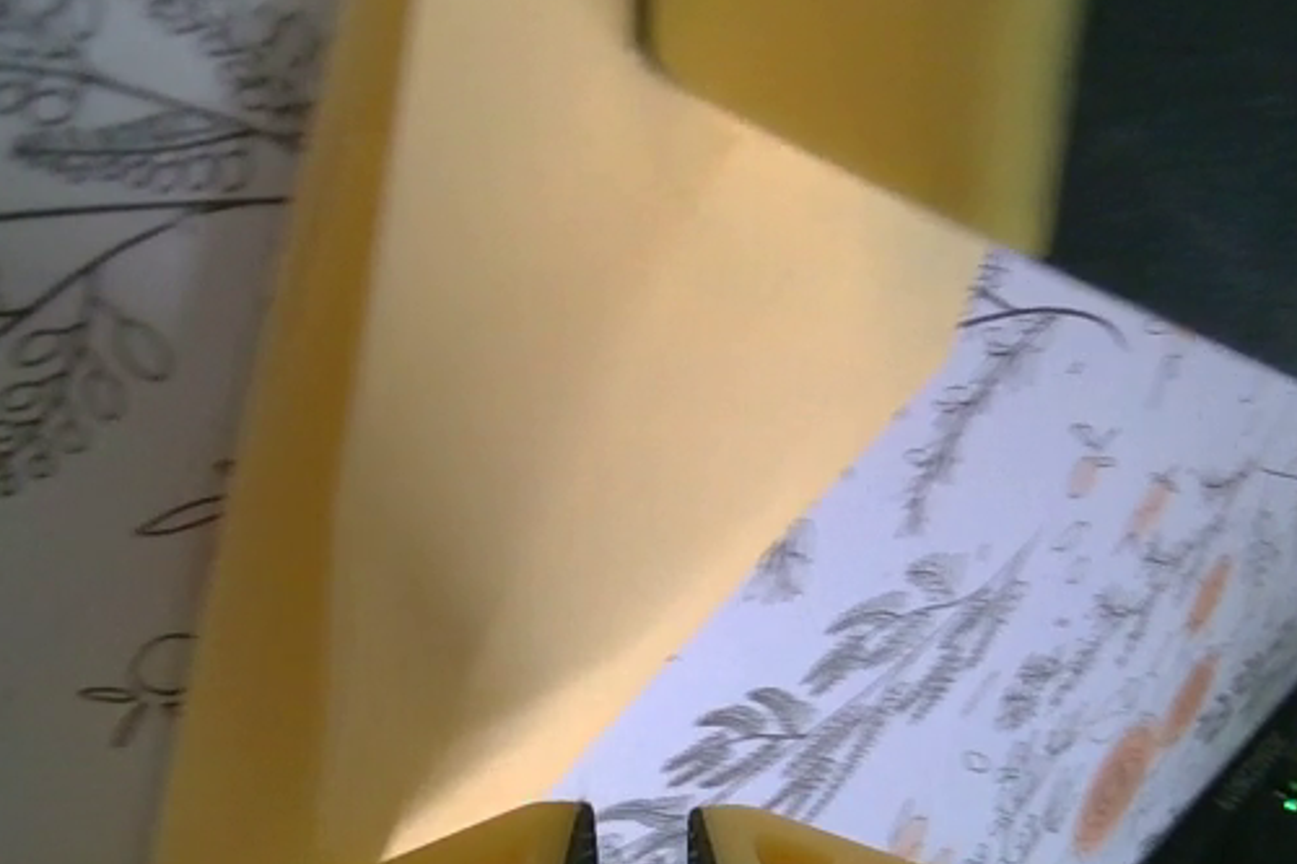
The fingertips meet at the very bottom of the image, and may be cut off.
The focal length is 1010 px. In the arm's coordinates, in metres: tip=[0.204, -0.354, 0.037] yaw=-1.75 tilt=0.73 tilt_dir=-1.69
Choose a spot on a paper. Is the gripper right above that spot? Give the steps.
Paper: at (566, 452)
Where the gripper would land: (508, 741)
Offset right in the picture ≈ 0.009 m
Offset up in the picture ≈ 0.031 m
Picture right, in the arm's axes = (cos(yaw), sin(yaw)) = (cos(-1.75), sin(-1.75)) = (-0.178, -0.984)
Picture up, in the arm's axes = (-sin(yaw), cos(yaw)) = (0.984, -0.178)
Move = offset right × picture right + offset up × picture up = 0.009 × (-0.178, -0.984) + 0.031 × (0.984, -0.178) = (0.029, -0.014) m
New position = tip + move = (0.204, -0.354) + (0.029, -0.014) = (0.233, -0.368) m
Length of the move = √(0.029² + (-0.014)²) = 0.032 m
Lined up (within 0.02 m)? 0.032 ≥ 0.02, so no
